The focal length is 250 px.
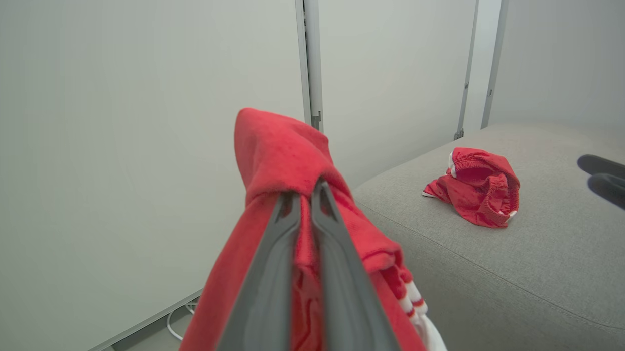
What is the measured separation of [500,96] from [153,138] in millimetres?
1430

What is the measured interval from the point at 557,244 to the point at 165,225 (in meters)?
0.786

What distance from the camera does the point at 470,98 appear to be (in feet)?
4.201

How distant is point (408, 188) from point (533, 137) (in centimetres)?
58.2

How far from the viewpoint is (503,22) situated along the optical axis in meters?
1.040

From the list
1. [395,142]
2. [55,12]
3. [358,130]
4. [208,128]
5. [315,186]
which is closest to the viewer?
[315,186]

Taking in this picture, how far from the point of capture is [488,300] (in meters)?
0.367

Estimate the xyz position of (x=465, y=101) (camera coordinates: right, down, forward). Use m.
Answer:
(0.835, -0.408, 1.311)

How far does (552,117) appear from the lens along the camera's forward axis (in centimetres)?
101.0

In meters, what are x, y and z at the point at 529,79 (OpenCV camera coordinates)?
(0.956, -0.422, 1.034)

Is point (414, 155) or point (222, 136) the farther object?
point (414, 155)

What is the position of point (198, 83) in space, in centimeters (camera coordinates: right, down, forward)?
(-26.3, -21.3, 55.5)

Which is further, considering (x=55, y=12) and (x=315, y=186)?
(x=55, y=12)

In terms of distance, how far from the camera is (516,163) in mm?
633

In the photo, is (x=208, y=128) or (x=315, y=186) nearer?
(x=315, y=186)

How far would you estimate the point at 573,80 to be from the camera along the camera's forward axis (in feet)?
3.010

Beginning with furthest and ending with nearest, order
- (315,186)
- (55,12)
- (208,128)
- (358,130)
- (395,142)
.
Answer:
(395,142)
(358,130)
(208,128)
(55,12)
(315,186)

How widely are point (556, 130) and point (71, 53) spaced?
1.390 m

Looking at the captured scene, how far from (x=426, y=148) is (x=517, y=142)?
0.558 meters

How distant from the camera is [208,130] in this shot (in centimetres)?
60.2

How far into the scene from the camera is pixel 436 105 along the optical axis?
1251 millimetres

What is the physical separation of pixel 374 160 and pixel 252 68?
0.652 meters

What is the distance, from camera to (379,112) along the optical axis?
0.987 m
